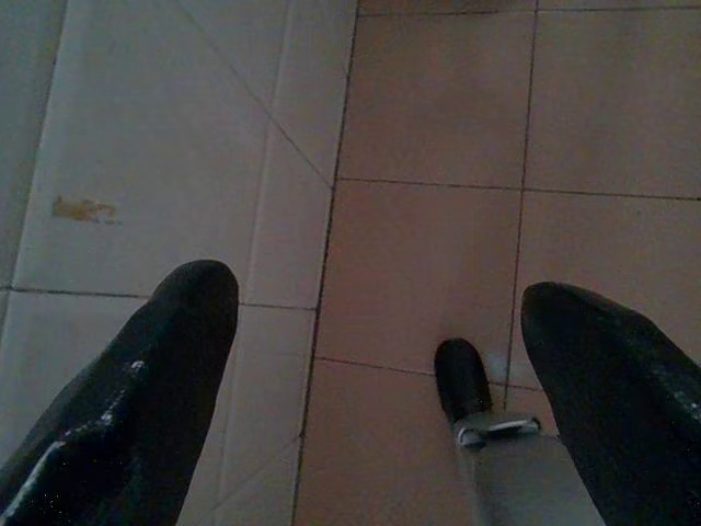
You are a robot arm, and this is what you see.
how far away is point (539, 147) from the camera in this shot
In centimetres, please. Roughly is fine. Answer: 65
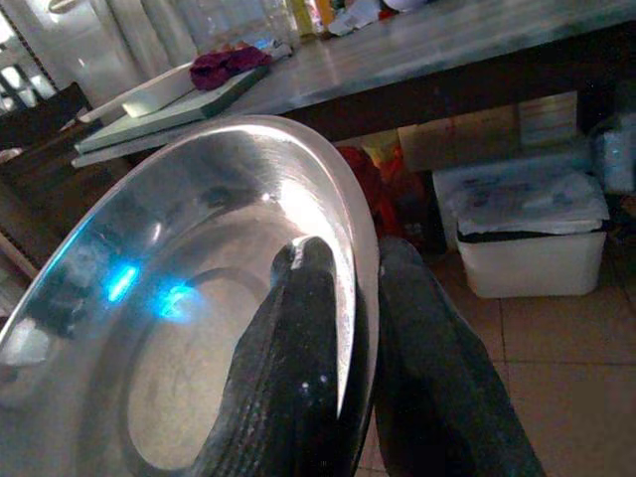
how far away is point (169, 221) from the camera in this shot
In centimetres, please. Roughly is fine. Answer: 19
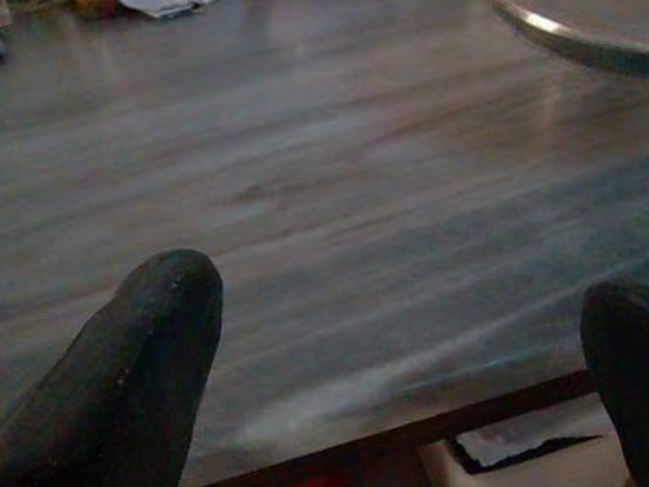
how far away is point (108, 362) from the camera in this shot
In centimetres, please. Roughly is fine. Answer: 7
